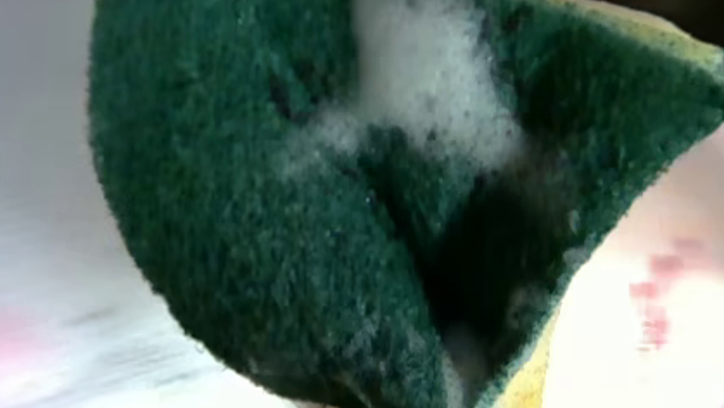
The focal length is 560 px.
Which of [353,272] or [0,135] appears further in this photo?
[0,135]

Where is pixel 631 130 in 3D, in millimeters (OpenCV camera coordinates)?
(32, -9, 64)

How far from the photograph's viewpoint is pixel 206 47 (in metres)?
0.074

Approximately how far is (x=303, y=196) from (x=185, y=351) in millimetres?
113

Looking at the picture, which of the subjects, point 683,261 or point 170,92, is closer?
point 170,92

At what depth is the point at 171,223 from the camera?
7.5 centimetres

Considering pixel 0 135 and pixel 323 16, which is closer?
pixel 323 16

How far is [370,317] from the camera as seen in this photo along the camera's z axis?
0.230ft

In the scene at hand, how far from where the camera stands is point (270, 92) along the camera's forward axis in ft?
0.245

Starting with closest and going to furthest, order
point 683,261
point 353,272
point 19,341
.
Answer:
point 353,272 → point 19,341 → point 683,261

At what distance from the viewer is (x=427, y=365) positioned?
0.229 feet

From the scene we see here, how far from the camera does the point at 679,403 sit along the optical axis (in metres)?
0.231

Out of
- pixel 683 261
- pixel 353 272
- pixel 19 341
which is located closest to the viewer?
pixel 353 272

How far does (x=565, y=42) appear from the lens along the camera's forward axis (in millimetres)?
68

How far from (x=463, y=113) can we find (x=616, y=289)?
0.603 feet

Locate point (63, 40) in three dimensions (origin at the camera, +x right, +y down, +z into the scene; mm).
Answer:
(-79, -43, 163)

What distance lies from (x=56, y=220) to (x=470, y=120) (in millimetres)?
132

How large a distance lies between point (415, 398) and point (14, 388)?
13.5cm

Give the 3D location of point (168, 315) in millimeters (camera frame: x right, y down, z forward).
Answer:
(-55, 32, 167)

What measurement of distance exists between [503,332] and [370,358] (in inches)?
0.69

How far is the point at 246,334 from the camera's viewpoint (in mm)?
74

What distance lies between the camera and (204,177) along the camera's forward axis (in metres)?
0.073
